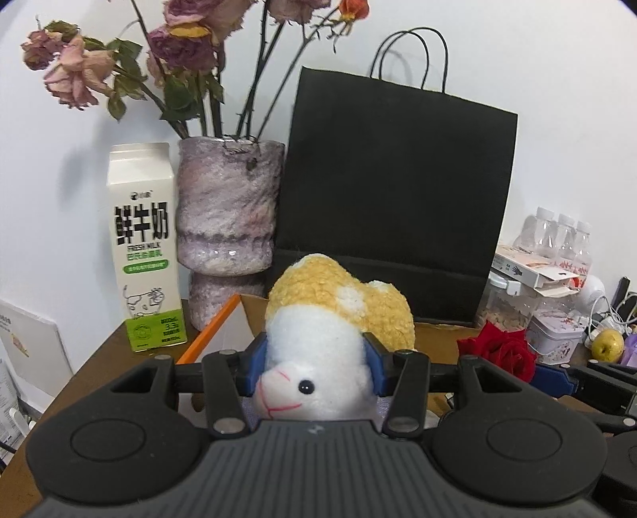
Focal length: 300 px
> What depth does the camera see the spot at pixel (71, 197) at? In inches, please. Number only.
15.8
> Depth estimate for the spot at pixel (392, 434), please. In inches, please. Number only.
2.3
> Camera-to-spot at pixel (147, 303) range? In inches, please. Number only.
11.3
